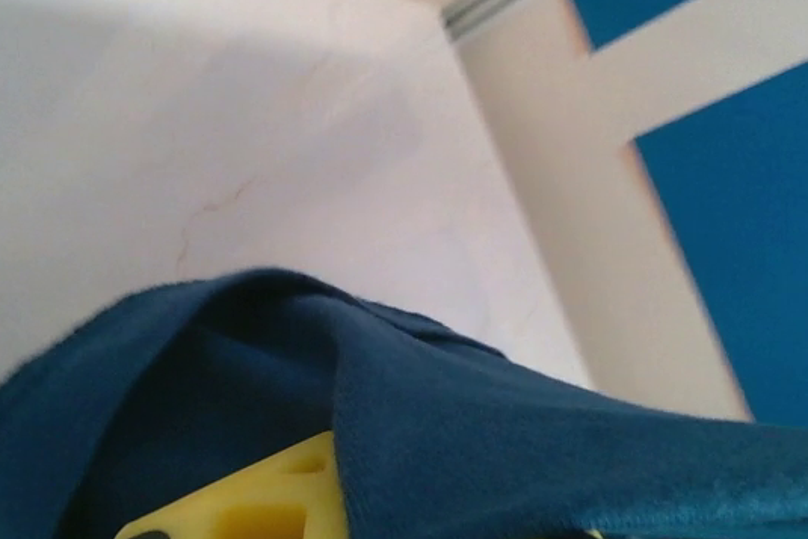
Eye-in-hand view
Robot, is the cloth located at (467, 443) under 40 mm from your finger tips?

Yes

